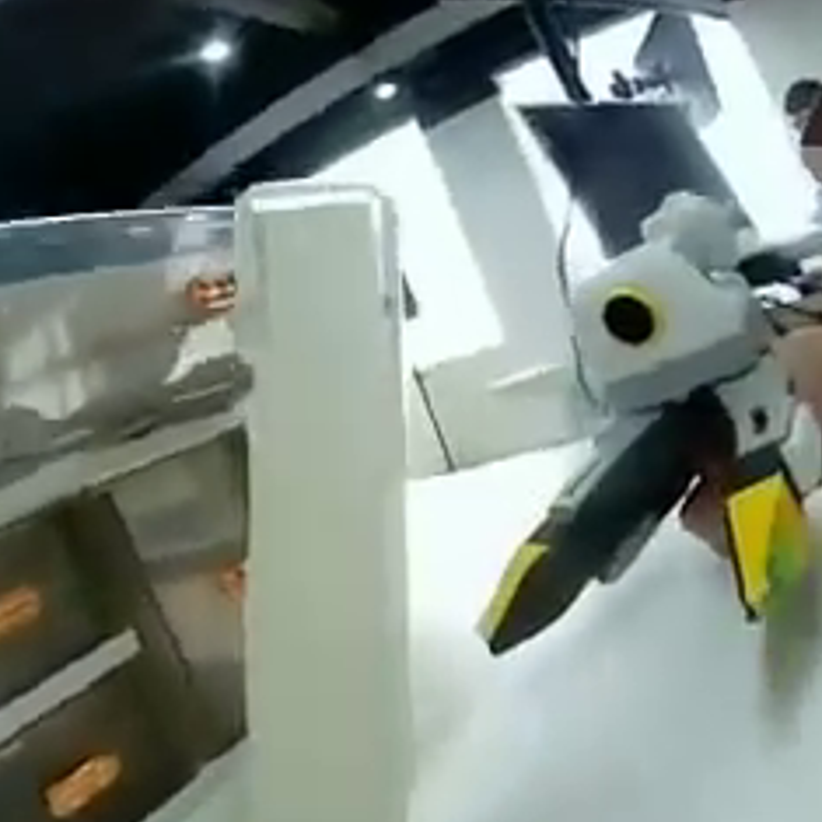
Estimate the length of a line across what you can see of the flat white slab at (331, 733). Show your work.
Actual size ≈ 1.6 cm
Opposite edges: (250, 736), (411, 732)
Apparent size = √((411 - 250)² + (736 - 732)²) = 161 px
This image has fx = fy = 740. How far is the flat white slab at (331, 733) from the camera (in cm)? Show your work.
Distance from the camera = focal length · actual size / apparent size = 740 · 1.6 / 161 = 7.4 cm
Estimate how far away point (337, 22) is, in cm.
340.0
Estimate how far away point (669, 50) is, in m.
1.426
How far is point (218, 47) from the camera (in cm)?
322.8
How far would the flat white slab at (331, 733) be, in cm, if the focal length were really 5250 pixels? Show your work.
Distance from the camera = focal length · actual size / apparent size = 5250 · 1.6 / 161 = 52.2 cm
